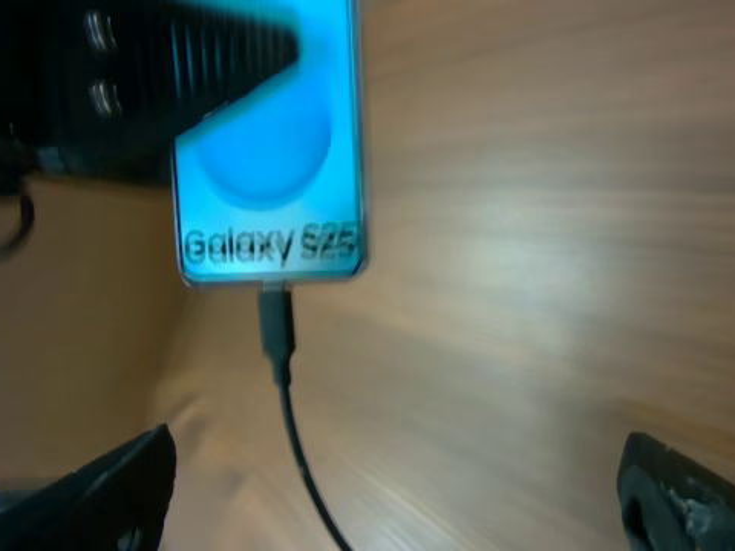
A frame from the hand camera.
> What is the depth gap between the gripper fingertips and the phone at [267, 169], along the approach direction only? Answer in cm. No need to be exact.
9cm
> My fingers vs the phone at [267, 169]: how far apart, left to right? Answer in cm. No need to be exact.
4cm left
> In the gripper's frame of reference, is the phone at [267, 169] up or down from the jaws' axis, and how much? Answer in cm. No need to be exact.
4cm up
